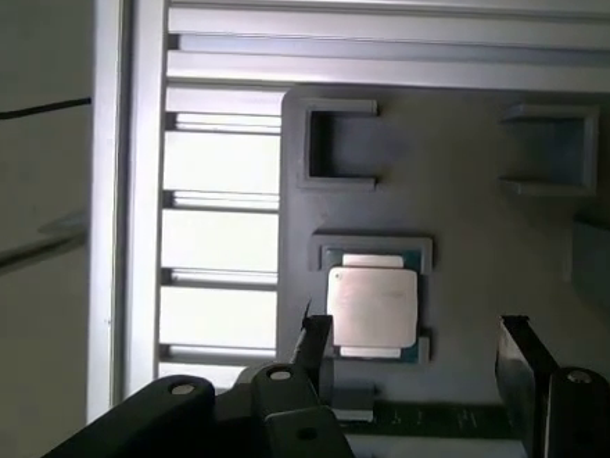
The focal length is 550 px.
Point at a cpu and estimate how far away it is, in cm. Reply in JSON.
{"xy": [373, 308], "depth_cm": 25.5}
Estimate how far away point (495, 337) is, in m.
0.272
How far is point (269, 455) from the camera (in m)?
0.086
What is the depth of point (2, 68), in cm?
111.3
